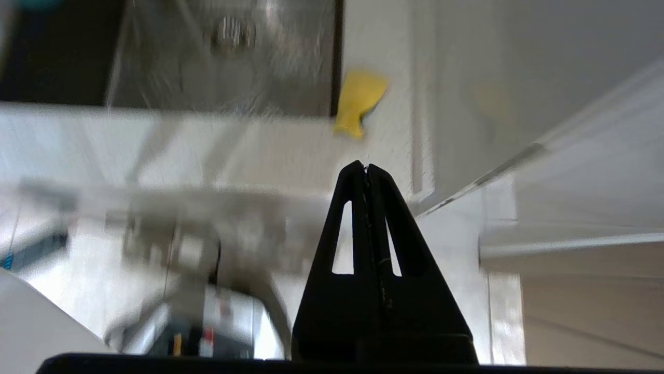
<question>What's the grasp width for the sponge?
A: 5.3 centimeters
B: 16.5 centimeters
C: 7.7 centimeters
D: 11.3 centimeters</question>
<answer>A</answer>
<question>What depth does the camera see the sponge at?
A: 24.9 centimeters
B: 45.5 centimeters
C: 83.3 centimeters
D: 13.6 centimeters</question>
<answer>B</answer>
